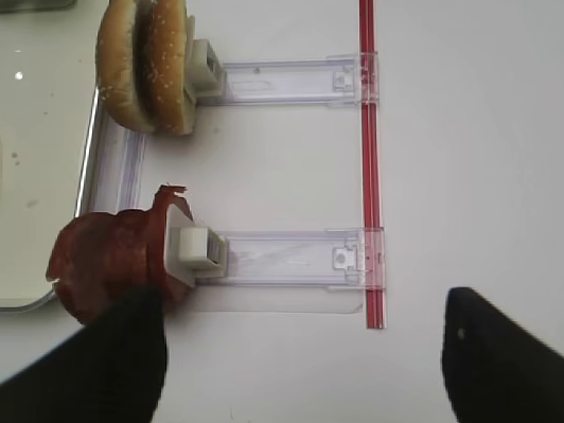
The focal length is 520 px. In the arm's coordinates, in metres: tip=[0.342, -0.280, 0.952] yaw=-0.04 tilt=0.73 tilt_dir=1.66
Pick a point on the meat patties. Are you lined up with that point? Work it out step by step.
Meat patties: at (105, 263)
Spot straight below the gripper: (341, 353)
Gap right in the picture: about -0.123 m
Gap up in the picture: about 0.045 m
Picture right, in the arm's axes = (cos(yaw), sin(yaw)) = (cos(-0.04), sin(-0.04)) = (0.999, -0.040)
Picture up, in the arm's axes = (-sin(yaw), cos(yaw)) = (0.040, 0.999)
Move = gap right * picture right + gap up * picture up = -0.123 * (0.999, -0.040) + 0.045 * (0.040, 0.999) = (-0.121, 0.050) m
Target = tip + move = (0.342, -0.280) + (-0.121, 0.050) = (0.221, -0.230) m
Distance to move = sqrt((-0.121)^2 + 0.050^2) = 0.131 m
Lined up (within 0.02 m)? 0.131 >= 0.02, so no
